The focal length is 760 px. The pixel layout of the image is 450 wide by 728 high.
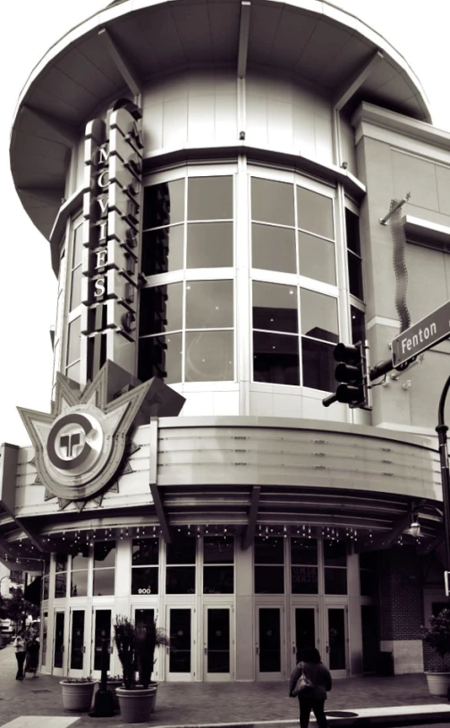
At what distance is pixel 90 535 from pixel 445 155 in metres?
22.1

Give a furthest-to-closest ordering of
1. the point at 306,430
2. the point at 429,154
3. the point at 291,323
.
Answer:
the point at 429,154
the point at 291,323
the point at 306,430

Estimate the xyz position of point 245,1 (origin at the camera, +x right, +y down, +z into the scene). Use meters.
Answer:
(0.76, -13.38, 28.08)

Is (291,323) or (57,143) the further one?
(57,143)

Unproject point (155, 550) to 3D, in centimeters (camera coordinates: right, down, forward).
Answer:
(-234, 625, 2552)

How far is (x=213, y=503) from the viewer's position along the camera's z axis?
2284cm

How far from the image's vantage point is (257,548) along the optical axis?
25.3m

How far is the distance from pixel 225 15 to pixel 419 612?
76.5ft

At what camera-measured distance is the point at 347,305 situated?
2908 cm

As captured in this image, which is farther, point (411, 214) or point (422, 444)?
point (411, 214)

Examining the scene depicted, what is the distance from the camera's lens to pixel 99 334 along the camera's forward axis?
1080 inches

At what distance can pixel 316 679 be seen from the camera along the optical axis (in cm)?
1304

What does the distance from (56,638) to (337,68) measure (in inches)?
965

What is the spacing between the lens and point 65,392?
25.4m

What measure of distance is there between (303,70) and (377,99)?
157 inches

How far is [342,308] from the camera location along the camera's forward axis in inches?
1141

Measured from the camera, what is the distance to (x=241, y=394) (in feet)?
86.0

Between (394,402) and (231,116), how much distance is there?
42.0ft

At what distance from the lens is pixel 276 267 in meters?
28.2

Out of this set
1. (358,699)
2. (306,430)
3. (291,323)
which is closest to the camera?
(358,699)

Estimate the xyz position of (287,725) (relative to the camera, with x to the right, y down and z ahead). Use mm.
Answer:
(1304, 7536, 15859)

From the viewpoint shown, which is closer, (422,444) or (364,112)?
(422,444)

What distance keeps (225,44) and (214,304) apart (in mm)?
10576
